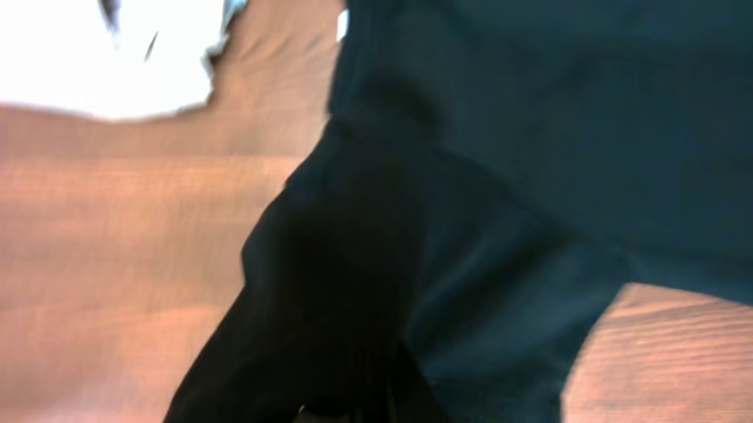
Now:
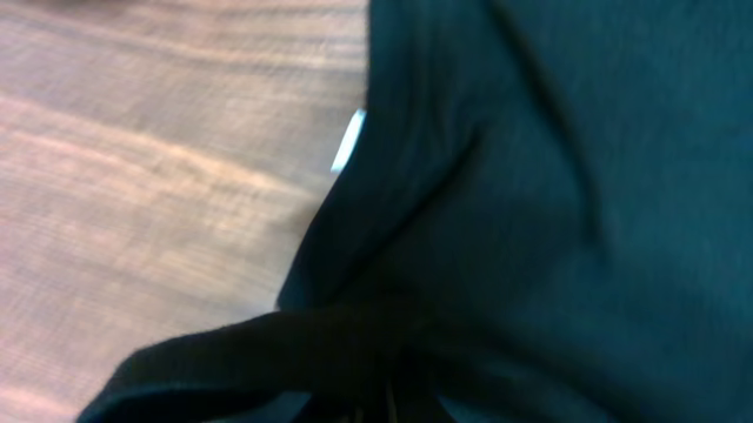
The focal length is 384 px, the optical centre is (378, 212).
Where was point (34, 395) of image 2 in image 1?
[198, 307]
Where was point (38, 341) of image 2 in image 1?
[196, 276]
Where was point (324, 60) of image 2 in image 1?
[305, 102]
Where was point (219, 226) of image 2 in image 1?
[276, 186]
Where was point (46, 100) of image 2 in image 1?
[182, 153]
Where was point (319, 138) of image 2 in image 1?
[311, 134]
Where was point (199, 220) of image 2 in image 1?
[266, 187]
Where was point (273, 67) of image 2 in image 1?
[284, 110]
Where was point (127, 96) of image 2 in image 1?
[221, 140]
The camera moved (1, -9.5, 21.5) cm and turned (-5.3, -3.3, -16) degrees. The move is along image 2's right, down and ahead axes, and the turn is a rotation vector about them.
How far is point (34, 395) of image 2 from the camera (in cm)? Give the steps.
Same point in image 1: (198, 307)
Lens distortion: small
With the camera's turn undone = (198, 307) rotated by (5.3, 3.3, 16) degrees = (213, 221)
Shift in x = 213 - 34 = 179 px
Pixels from centre = 213 - 378 = -165 px
Depth = (focal length · move right - pixels from centre · move ahead) / shift = (384 · 1 - (-165) · 21.5) / 179 = (384 - (-3547.5)) / 179 = 3931.5 / 179 = 22.0 cm
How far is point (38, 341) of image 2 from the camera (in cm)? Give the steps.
Same point in image 1: (196, 276)
Lens distortion: small
With the camera's turn undone = (196, 276) rotated by (5.3, 3.3, 16) degrees = (218, 191)
Shift in x = 218 - 38 = 180 px
Pixels from centre = 218 - 378 = -160 px
Depth = (focal length · move right - pixels from centre · move ahead) / shift = (384 · 1 - (-160) · 21.5) / 180 = (384 - (-3440)) / 180 = 3824 / 180 = 21.2 cm
